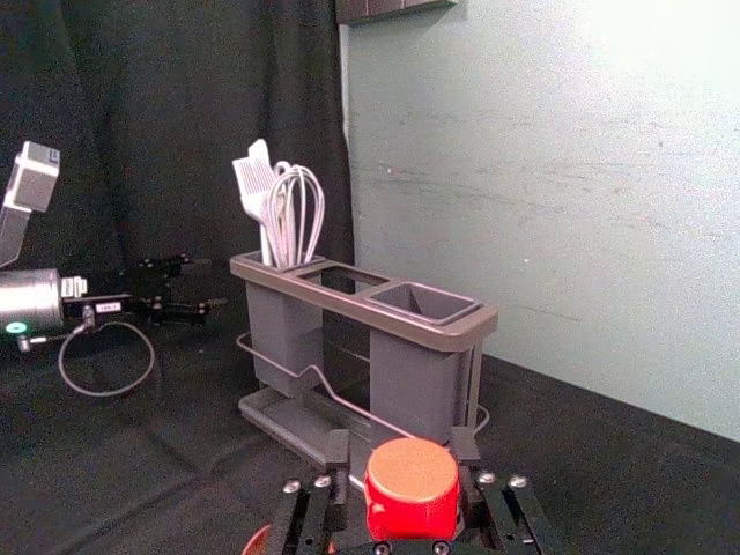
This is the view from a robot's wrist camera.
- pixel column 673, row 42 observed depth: 0.604 m.
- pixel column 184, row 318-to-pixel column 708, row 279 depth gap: 0.191 m.
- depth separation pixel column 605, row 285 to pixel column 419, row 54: 0.117 m.
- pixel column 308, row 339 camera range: 0.406 m.
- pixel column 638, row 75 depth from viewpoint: 0.637 m.
